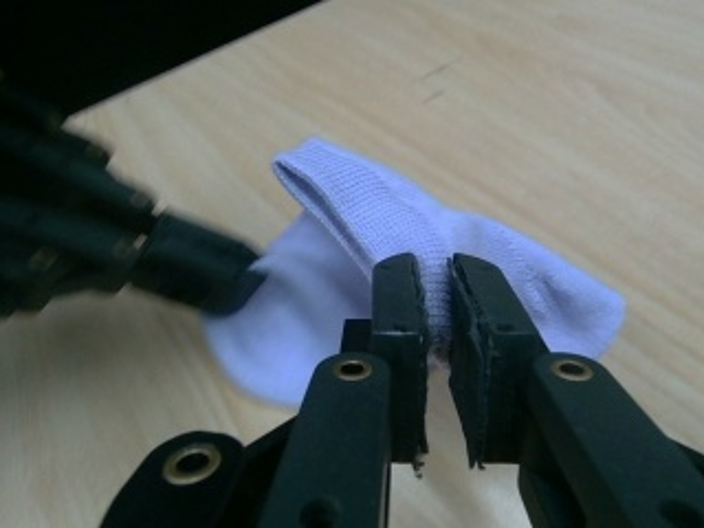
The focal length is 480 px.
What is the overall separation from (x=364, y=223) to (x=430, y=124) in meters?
0.149

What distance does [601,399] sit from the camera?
0.061m

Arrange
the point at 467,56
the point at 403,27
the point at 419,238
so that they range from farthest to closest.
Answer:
the point at 403,27, the point at 467,56, the point at 419,238

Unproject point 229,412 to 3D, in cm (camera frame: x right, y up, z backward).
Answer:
(-4.2, -5.2, -17.1)

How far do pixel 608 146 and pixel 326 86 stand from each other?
16.7cm

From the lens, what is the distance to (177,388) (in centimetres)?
18.1

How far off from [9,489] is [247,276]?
10.4 cm

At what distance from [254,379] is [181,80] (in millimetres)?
248

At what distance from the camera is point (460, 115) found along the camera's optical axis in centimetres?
25.6

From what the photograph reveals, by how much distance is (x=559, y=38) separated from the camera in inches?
11.38

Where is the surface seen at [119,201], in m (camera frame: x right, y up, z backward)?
(-0.075, 0.020, -0.162)

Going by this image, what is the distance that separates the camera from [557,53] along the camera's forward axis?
278 mm

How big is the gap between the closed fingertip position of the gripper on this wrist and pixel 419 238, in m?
0.018

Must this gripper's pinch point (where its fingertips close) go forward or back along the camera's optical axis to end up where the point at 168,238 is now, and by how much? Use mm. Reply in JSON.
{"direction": "forward", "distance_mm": 49}

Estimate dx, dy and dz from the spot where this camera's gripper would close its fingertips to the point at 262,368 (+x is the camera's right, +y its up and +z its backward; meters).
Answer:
(-0.050, -0.031, -0.064)

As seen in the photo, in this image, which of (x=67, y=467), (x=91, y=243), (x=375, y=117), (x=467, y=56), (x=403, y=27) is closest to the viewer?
(x=91, y=243)

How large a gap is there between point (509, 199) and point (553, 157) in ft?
0.118

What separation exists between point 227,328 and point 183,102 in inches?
7.58

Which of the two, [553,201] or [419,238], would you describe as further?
[553,201]

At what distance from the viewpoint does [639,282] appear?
172 millimetres

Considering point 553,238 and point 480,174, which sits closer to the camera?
point 553,238

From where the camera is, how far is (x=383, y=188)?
5.36 inches

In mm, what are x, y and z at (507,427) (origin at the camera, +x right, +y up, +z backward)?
(25, -27, -76)

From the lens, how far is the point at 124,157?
0.940 ft

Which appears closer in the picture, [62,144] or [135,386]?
[62,144]

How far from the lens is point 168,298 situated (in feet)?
0.558

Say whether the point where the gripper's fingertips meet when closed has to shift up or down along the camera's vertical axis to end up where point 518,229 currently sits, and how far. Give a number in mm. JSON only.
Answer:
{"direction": "up", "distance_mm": 21}
